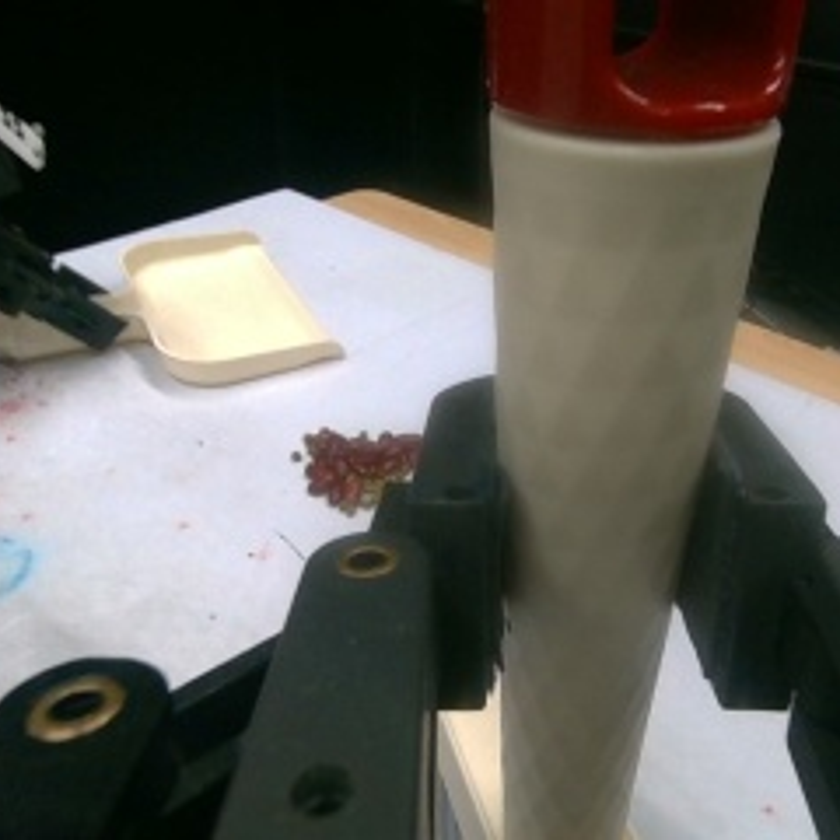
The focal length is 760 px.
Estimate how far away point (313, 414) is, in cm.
42.3
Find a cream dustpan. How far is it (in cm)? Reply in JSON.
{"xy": [208, 306], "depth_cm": 50.9}
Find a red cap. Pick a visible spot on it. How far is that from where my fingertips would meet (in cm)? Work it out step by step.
Where the fingertips would meet: at (580, 463), depth ≈ 11.2 cm
Red cap: at (698, 82), depth ≈ 6.2 cm
Forward = object depth - fingertip depth = 6.2 - 11.2 = -5.0 cm
Right of the fingertips ≈ 0.6 cm
Down from the fingertips ≈ -3.4 cm
Distance = √(forward² + right² + down²) = √((-5.0)² + 0.6² + (-3.4)²) = 6.1 cm
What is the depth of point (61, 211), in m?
1.17
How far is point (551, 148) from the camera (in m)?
0.06
